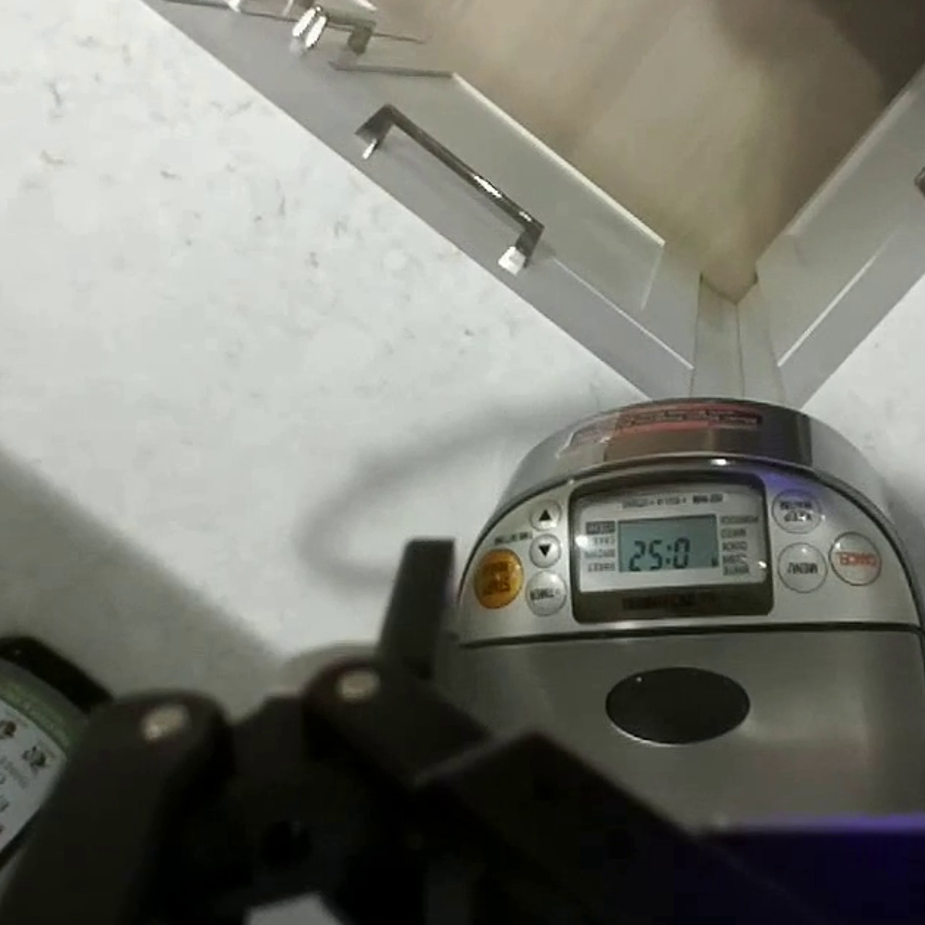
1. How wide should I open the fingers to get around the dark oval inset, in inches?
1.3
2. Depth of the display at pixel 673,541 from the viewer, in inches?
18.2
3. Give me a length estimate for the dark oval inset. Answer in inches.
2.3
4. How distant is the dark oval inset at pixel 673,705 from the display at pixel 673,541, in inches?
2.7
